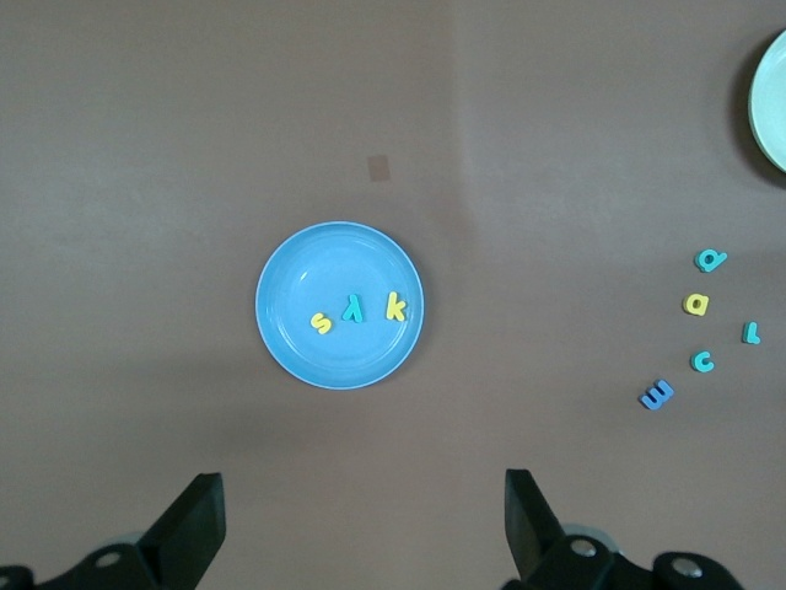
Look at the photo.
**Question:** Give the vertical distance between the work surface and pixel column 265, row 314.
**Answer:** Pixel column 265, row 314 is 0.020m above the work surface.

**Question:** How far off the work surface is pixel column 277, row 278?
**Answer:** Pixel column 277, row 278 is 0.016m above the work surface.

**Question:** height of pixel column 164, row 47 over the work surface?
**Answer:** Measured up from the work surface, pixel column 164, row 47 is at 0.000m.

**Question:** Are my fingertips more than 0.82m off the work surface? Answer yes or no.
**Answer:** No

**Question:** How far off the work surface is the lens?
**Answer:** The lens's height over the work surface is 0.579m.

